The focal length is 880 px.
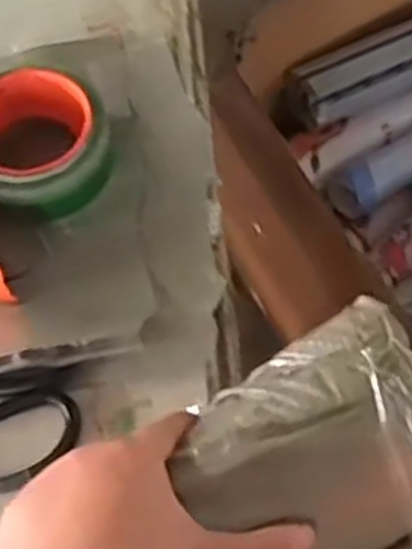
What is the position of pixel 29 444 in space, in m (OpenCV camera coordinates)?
(-0.101, 0.097, 0.512)

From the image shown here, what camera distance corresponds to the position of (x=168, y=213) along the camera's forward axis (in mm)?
568

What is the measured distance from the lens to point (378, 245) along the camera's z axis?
1114mm

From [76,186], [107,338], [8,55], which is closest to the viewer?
[107,338]

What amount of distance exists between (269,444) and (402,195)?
30.04 inches

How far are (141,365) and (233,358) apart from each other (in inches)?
2.45

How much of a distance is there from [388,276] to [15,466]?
0.67 meters

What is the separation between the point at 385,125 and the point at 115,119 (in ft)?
2.02

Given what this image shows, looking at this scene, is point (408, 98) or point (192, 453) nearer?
point (192, 453)

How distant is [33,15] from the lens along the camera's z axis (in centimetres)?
65.8

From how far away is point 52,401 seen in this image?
0.52m

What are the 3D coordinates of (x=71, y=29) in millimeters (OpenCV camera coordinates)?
(-98, -180, 648)

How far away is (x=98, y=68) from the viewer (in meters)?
0.62

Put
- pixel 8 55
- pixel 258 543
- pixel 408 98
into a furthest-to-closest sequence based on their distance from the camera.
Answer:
pixel 408 98
pixel 8 55
pixel 258 543

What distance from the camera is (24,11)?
0.66 m

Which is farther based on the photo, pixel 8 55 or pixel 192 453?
pixel 8 55

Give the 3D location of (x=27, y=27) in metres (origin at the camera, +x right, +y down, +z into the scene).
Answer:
(-0.131, -0.182, 0.652)

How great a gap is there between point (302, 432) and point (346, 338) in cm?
5.3

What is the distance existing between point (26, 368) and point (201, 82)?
25.3 cm

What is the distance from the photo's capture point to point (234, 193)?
1.07m

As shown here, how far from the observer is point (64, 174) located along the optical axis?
0.55m

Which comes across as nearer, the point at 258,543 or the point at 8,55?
the point at 258,543

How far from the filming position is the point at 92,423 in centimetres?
52.1
